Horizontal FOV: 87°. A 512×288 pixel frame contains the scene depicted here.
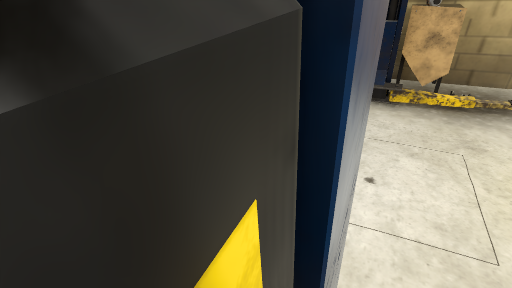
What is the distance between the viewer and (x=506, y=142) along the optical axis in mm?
2376

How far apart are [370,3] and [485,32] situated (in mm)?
4240

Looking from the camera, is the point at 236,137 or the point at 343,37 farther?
the point at 343,37

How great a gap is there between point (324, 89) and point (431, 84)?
4265 millimetres

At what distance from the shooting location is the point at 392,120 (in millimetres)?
2832

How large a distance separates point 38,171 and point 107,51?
0.066 ft

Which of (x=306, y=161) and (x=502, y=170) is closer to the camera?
(x=306, y=161)

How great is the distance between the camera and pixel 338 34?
12.6 cm

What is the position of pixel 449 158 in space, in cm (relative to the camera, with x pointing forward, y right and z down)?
(222.3, 159.1, 11.9)

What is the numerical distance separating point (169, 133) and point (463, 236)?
2032 mm

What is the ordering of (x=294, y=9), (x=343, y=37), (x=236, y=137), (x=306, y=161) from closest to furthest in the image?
(x=236, y=137)
(x=294, y=9)
(x=343, y=37)
(x=306, y=161)

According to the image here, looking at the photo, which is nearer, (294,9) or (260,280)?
(294,9)

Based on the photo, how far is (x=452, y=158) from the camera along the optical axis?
2221mm

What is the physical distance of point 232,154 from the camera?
8.0 centimetres

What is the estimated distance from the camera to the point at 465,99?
284.6 centimetres

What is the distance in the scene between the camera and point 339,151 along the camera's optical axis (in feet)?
0.519

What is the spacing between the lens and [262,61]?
0.086 meters

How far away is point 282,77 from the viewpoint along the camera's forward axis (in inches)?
4.10

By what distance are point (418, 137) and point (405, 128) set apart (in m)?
0.183

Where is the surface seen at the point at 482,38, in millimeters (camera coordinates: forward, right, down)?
(3239, 2713, -1264)

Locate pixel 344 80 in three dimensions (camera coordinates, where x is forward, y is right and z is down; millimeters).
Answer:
(135, 44, -32)

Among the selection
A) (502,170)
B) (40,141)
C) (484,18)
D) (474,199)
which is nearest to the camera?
(40,141)

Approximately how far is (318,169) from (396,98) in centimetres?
333.9
